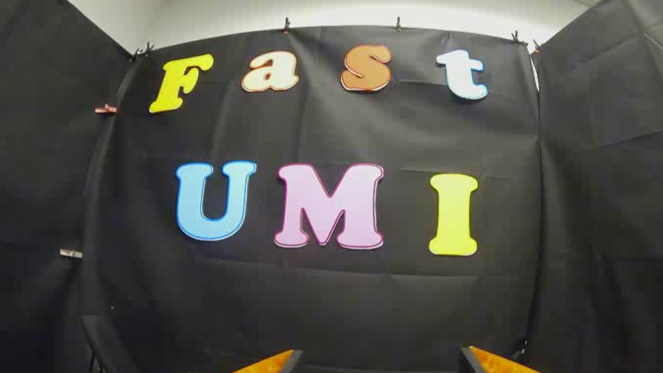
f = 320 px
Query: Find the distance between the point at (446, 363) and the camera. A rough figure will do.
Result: 87 cm
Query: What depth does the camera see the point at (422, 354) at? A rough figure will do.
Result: 89 cm
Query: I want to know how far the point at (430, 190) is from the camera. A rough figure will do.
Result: 100 cm
